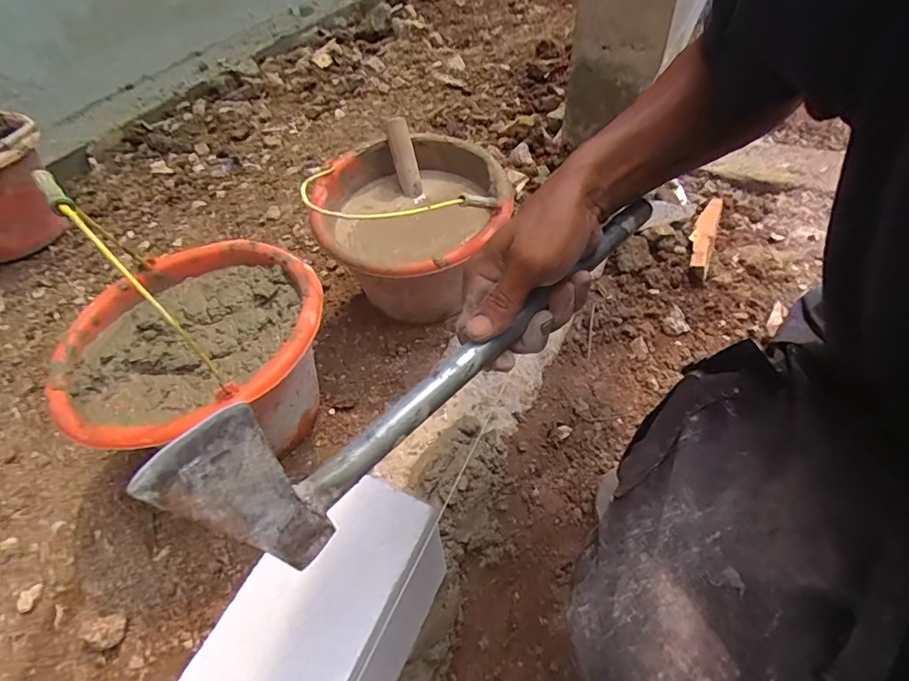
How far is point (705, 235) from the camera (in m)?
0.87
